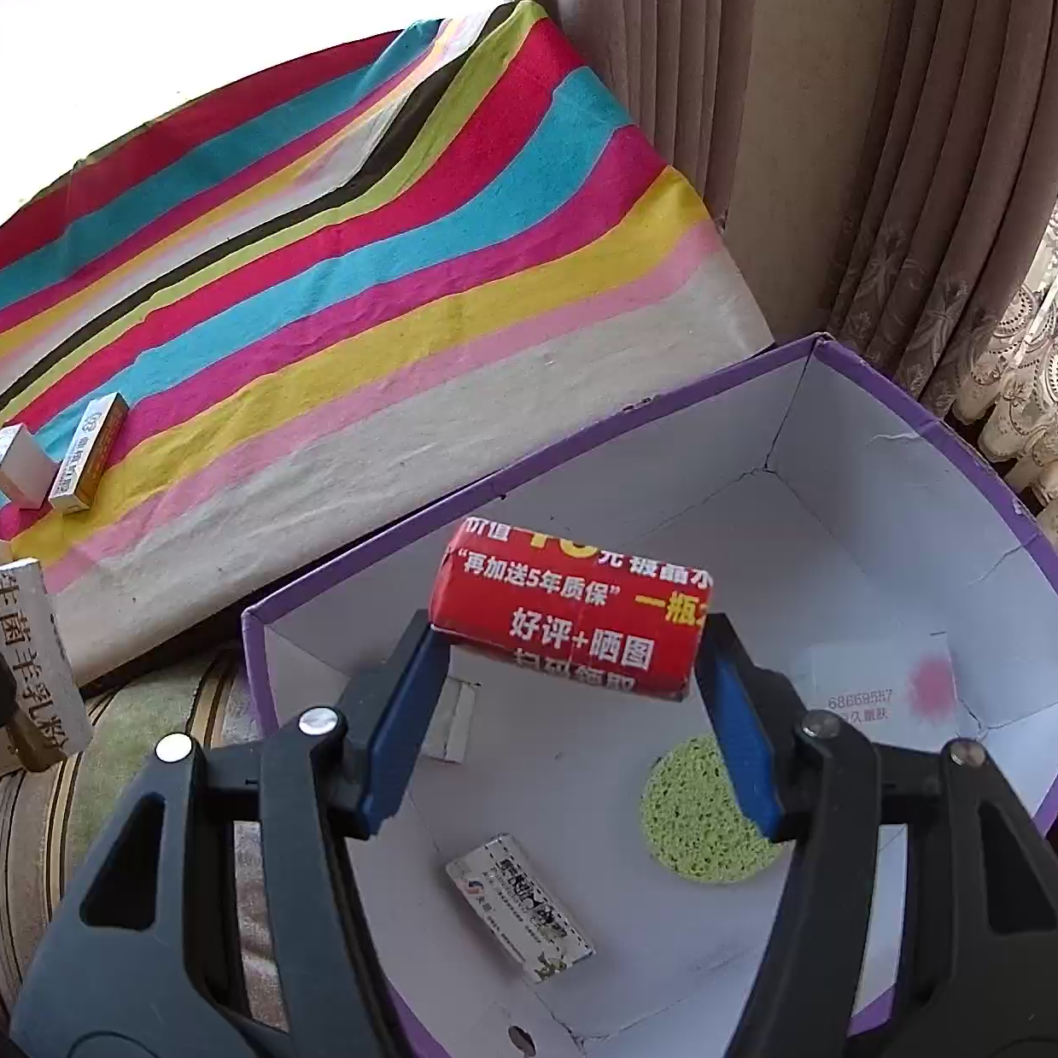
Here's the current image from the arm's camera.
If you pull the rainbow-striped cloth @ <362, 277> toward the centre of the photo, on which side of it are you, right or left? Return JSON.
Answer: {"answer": "right"}
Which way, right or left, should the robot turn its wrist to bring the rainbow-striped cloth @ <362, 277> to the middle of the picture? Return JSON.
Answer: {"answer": "left"}
